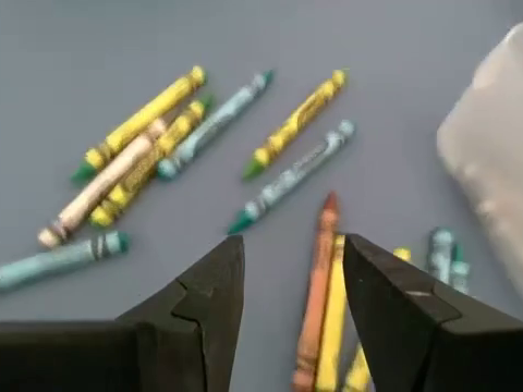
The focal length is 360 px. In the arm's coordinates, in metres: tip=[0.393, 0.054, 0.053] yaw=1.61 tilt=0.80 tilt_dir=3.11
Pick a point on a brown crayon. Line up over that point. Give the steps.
Brown crayon: at (312, 330)
Going straight down, the gripper lands at: (276, 288)
Gap right in the picture ≈ 0.014 m
Gap up in the picture ≈ -0.018 m
Picture right, in the arm's axes = (cos(yaw), sin(yaw)) = (cos(1.61), sin(1.61)) = (-0.039, 0.999)
Picture up, in the arm's axes = (-sin(yaw), cos(yaw)) = (-0.999, -0.039)
Move = gap right × picture right + gap up × picture up = 0.014 × (-0.039, 0.999) + (-0.018) × (-0.999, -0.039) = (0.017, 0.015) m
Goal = tip + move = (0.393, 0.054) + (0.017, 0.015) = (0.410, 0.069) m
Distance to move = √(0.017² + 0.015²) = 0.023 m
Lined up to begin with (within 0.02 m)? 0.023 ≥ 0.02, so no
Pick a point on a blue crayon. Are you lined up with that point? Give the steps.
Blue crayon: at (171, 164)
Going straight down, the gripper lands at: (276, 288)
Gap right in the picture ≈ -0.052 m
Gap up in the picture ≈ 0.057 m
Picture right, in the arm's axes = (cos(yaw), sin(yaw)) = (cos(1.61), sin(1.61)) = (-0.039, 0.999)
Picture up, in the arm's axes = (-sin(yaw), cos(yaw)) = (-0.999, -0.039)
Move = gap right × picture right + gap up × picture up = -0.052 × (-0.039, 0.999) + 0.057 × (-0.999, -0.039) = (-0.055, -0.054) m
Goal = tip + move = (0.393, 0.054) + (-0.055, -0.054) = (0.338, 0.000) m
Distance to move = √((-0.055)² + (-0.054)²) = 0.077 m
Lined up (within 0.02 m)? 0.077 ≥ 0.02, so no
